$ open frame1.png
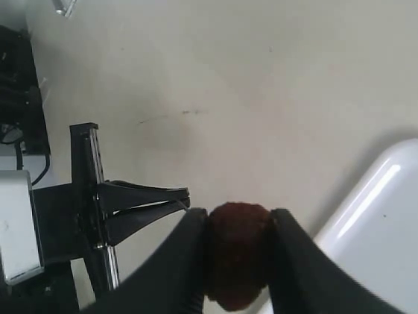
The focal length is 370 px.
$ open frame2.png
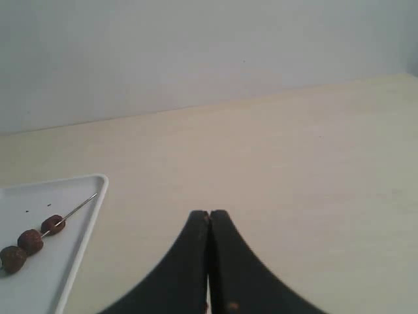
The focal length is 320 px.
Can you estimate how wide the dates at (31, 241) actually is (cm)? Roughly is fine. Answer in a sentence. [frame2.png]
The true width of the dates at (31, 241) is 3 cm.
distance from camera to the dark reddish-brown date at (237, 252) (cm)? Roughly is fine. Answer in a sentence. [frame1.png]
The depth of the dark reddish-brown date at (237, 252) is 10 cm.
